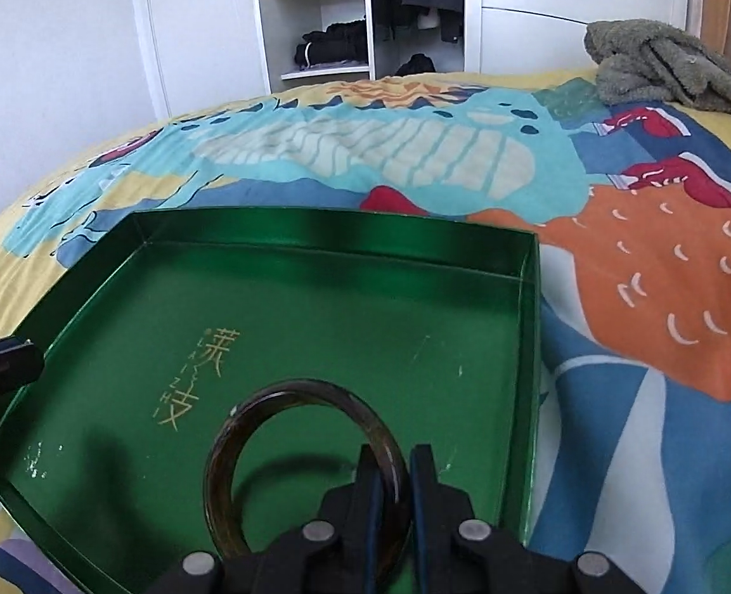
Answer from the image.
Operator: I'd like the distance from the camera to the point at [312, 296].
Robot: 8 in
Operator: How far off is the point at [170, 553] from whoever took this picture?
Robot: 4 in
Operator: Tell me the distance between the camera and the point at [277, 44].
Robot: 49 in
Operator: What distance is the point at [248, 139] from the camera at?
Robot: 19 in
